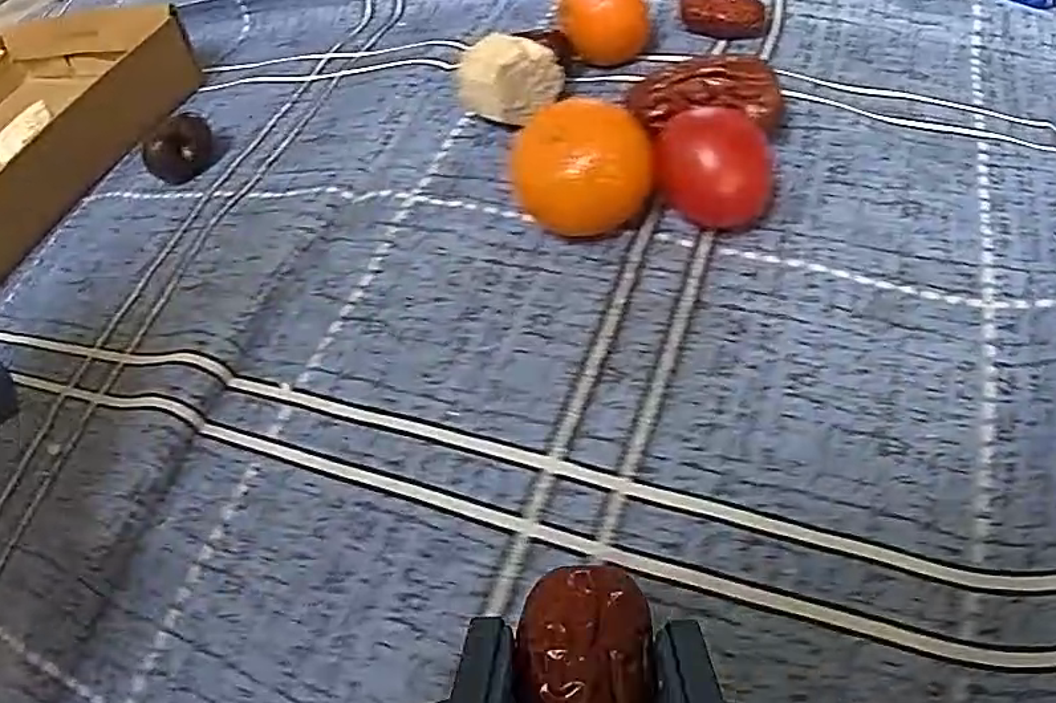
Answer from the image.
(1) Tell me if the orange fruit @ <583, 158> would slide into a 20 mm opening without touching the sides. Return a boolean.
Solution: False
